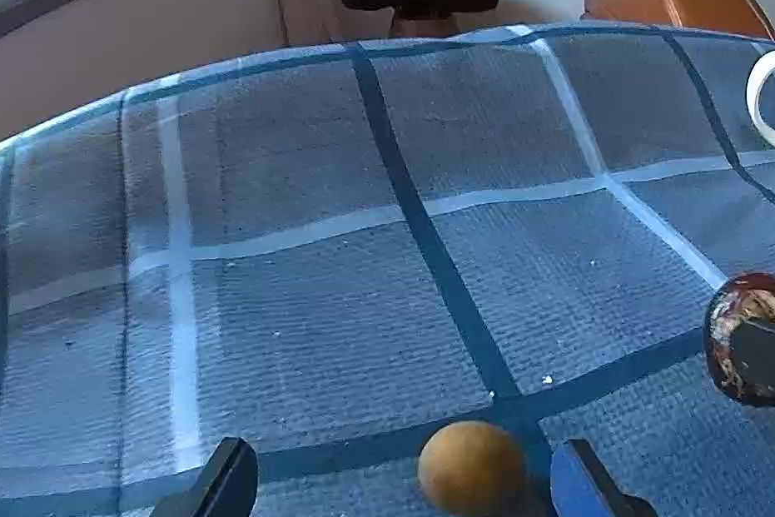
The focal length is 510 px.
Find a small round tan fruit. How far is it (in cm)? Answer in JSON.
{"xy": [470, 480], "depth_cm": 12.4}
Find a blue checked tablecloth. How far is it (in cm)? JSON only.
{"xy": [310, 238], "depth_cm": 21.3}
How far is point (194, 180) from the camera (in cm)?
22.3
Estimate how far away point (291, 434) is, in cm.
15.3
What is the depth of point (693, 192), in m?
0.23
